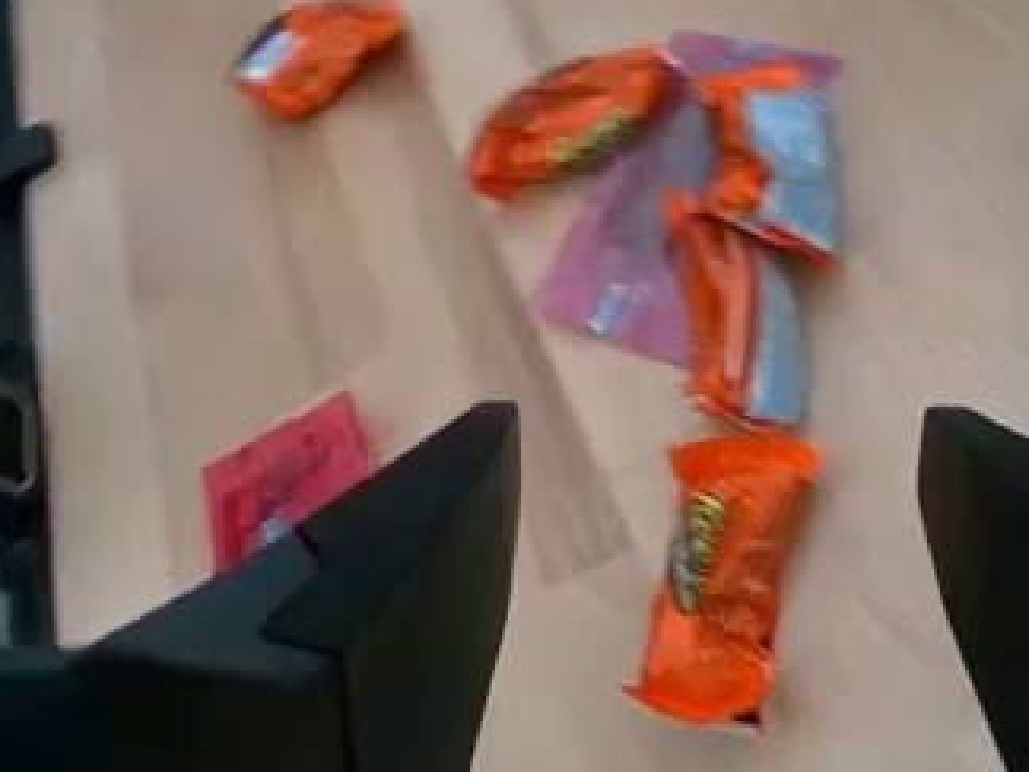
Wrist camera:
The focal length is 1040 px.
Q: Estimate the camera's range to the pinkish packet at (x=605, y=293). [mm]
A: 314 millimeters or so.
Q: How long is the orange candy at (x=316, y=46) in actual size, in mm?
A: Probably 57 millimeters.
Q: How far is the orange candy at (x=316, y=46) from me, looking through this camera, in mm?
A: The orange candy at (x=316, y=46) sits about 398 millimeters away.
